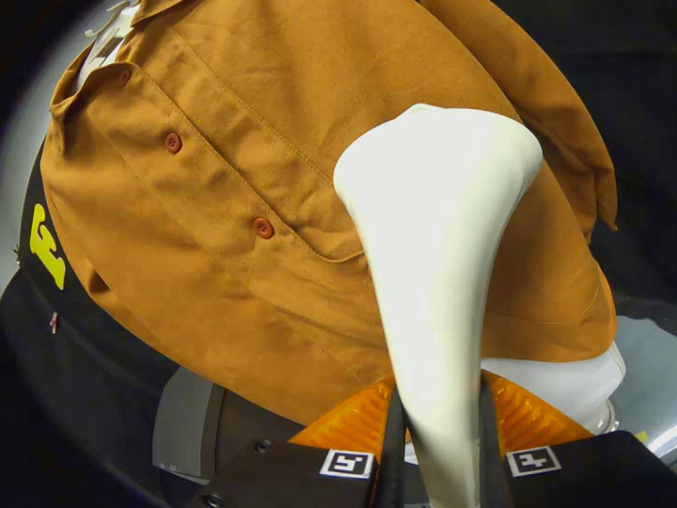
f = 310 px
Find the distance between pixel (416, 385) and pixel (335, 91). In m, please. ~0.173 meters
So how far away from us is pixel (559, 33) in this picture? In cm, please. ~32.7 centimeters
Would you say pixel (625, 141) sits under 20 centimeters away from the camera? nope
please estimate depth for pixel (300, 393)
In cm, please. ~24.9 centimeters
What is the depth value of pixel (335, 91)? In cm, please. ~15.3 centimeters
